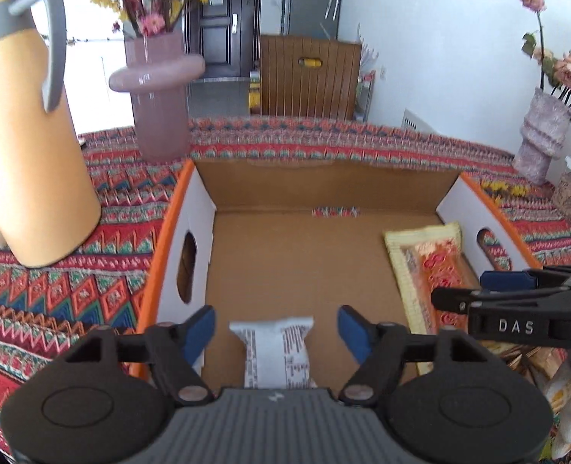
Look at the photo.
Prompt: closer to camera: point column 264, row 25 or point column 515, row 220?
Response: point column 515, row 220

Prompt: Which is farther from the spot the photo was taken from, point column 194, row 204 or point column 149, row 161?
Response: point column 149, row 161

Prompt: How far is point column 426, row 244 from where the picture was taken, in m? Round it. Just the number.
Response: 0.28

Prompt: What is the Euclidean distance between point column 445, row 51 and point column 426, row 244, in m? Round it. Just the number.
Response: 1.24

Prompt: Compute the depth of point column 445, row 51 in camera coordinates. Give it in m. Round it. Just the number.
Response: 0.96

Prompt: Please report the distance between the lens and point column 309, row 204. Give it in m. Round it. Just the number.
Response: 0.32

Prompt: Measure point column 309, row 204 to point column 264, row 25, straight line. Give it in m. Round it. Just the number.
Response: 4.56

